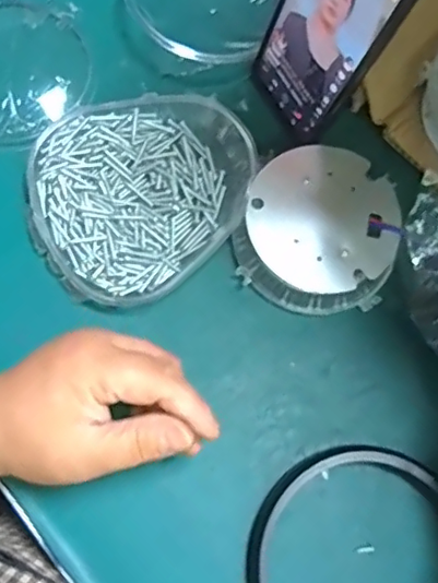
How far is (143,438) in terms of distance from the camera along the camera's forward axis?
0.32 meters

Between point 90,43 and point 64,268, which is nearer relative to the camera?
point 64,268

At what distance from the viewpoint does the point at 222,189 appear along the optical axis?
42.3 centimetres

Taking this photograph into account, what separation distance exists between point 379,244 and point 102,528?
24.6cm

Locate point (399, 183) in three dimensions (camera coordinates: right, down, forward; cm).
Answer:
(12.6, -7.5, 43.0)

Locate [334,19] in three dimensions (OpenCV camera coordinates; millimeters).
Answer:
(68, -160, 356)

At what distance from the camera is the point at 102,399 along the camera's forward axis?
0.32m

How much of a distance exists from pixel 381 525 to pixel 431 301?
0.469 feet

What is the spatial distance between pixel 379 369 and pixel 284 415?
7.0 cm

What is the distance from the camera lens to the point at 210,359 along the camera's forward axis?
40.9cm

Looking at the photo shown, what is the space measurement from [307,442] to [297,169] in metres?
0.18

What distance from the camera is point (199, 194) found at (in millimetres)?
423

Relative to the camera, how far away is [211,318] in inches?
16.22

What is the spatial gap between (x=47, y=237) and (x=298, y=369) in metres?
0.19

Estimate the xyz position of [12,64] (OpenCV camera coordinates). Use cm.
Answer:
(-15.2, -16.7, 45.2)

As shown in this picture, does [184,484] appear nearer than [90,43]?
Yes

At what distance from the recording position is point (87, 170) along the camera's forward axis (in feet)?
1.38

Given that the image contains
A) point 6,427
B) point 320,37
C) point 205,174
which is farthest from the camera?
point 205,174

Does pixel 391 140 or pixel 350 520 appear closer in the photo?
pixel 350 520

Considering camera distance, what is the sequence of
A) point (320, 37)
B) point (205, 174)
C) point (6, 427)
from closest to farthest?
point (6, 427) → point (320, 37) → point (205, 174)

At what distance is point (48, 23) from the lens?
45.8 centimetres

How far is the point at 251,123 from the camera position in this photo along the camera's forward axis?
0.45 m

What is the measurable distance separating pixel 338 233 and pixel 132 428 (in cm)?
17.8
